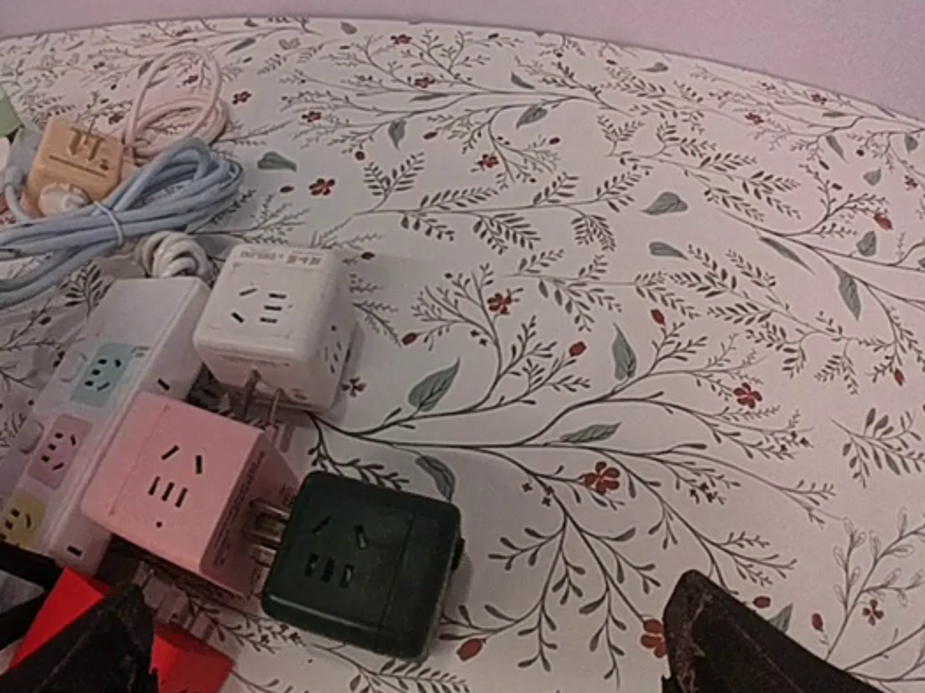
### To push the beige cube socket located at (78, 159) toward the plug located at (369, 556), which side of the beige cube socket located at (78, 159) does my hand go on, right or left, from the camera's view?
left

### Towing the beige cube socket located at (78, 159) and the plug located at (369, 556) away from the lens together, is the plug located at (369, 556) the trailing one?
yes

### To make the plug located at (369, 556) bump the beige cube socket located at (78, 159) by a sideways shove, should the shove go leftward or rightward, as the camera sees it?
leftward

### With one ping from a sonar on the camera, would it pick up the echo off the plug located at (369, 556) after the one off the beige cube socket located at (78, 159)?
no

### Reading the picture as a north-up map, is the beige cube socket located at (78, 159) further north than the plug located at (369, 556)?
yes

